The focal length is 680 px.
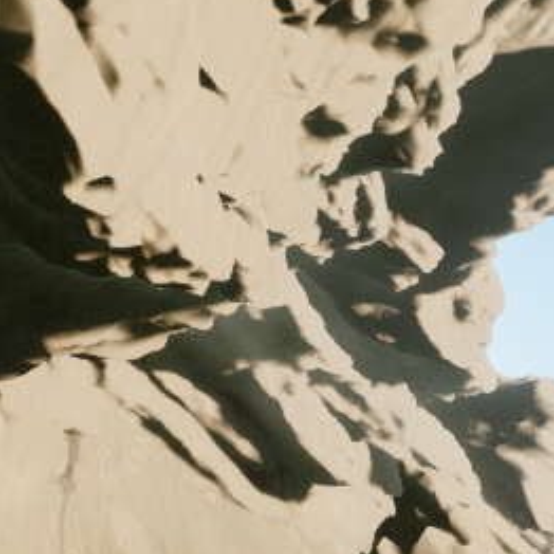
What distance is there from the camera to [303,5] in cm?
1916

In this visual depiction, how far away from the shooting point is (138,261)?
490 inches

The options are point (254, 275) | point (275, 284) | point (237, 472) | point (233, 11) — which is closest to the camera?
point (233, 11)

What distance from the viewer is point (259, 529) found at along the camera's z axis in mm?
38502

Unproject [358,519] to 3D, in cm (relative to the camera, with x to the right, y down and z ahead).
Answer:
(588, 1805, 5170)

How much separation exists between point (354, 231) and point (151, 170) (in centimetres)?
3346

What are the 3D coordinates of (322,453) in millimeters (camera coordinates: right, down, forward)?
(2683, 11023, 43064)

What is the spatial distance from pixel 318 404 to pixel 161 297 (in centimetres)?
2353

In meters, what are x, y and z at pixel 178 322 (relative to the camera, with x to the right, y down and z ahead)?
(-4.29, 1.92, 28.73)

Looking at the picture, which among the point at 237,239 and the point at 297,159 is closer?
the point at 237,239

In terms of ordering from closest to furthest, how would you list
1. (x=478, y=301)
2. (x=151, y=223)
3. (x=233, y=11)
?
(x=151, y=223) < (x=233, y=11) < (x=478, y=301)

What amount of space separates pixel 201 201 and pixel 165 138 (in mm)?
3113

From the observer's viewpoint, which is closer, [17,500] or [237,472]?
[17,500]

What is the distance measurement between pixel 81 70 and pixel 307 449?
124 feet

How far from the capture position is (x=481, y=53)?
118 feet

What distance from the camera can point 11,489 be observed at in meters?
28.9

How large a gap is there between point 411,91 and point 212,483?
2407 centimetres

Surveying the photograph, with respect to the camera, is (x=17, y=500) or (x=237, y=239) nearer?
(x=237, y=239)

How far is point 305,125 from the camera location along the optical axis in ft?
77.1

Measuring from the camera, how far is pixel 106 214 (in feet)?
32.9

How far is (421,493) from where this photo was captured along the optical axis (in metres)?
14.1

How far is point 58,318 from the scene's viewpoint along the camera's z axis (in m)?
23.8

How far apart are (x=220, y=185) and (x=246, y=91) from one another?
2.55m
